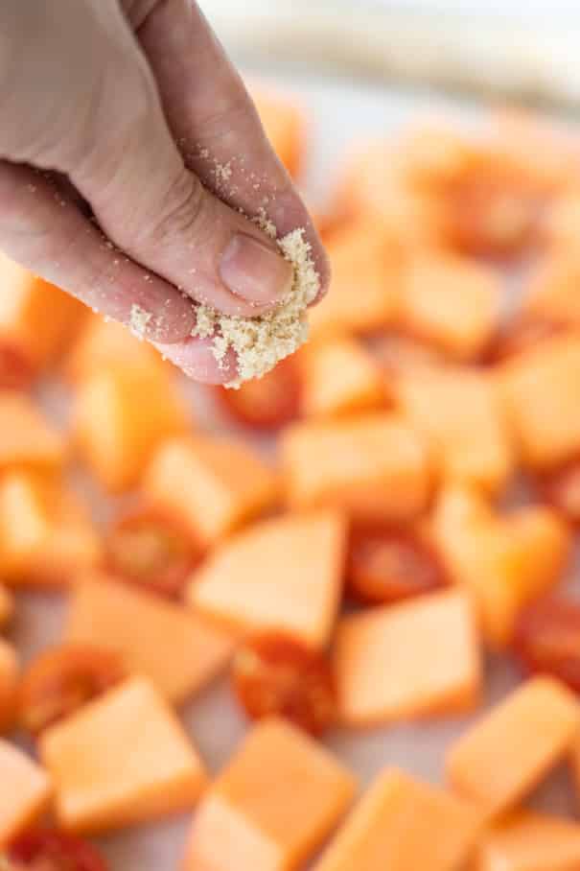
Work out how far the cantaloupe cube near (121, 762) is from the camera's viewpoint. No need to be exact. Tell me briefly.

Close to 32 cm.

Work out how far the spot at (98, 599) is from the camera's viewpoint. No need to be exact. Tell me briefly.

Close to 35 cm.

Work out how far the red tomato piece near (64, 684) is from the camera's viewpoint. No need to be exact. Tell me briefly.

Close to 33 cm.

